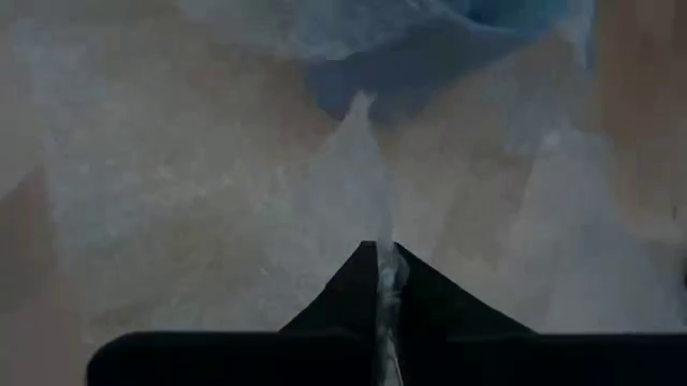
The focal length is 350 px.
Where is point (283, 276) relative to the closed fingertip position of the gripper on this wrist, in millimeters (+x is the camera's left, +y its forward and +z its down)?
(39, 51, 18)

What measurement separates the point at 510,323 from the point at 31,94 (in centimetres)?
18.6

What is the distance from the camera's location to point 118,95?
150 mm

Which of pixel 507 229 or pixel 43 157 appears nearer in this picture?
pixel 43 157

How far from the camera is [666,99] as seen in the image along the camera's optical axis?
0.30 meters

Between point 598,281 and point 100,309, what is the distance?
0.28m

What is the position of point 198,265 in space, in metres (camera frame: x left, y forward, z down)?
(0.064, 0.149, 0.030)

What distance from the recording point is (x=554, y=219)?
0.745 ft

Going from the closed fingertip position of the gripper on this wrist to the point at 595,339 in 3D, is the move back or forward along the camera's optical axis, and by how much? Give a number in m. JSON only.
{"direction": "back", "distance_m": 0.075}

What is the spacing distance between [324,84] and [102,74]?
0.10 metres

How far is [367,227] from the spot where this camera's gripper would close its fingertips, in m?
0.07

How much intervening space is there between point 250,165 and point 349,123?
2.27 inches

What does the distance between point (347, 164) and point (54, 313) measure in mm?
136

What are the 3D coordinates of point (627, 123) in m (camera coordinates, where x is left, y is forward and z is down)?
(-0.223, 0.273, -0.058)

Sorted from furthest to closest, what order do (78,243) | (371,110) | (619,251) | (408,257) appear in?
(619,251) → (371,110) → (78,243) → (408,257)

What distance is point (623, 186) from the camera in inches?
10.14

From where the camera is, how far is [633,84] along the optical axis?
286 millimetres

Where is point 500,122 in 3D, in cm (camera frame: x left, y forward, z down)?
(-10.1, 22.6, -4.8)

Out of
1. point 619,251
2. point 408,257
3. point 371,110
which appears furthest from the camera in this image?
point 619,251

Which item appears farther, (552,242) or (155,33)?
(552,242)

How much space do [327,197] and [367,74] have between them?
0.08 metres

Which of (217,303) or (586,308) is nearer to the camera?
(217,303)

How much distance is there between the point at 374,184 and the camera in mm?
186

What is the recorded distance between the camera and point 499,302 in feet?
0.66

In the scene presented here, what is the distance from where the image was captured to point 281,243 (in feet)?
0.54

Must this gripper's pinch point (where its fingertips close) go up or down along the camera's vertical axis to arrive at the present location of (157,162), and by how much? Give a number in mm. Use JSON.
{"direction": "up", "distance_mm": 34}

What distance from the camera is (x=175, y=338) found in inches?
1.34
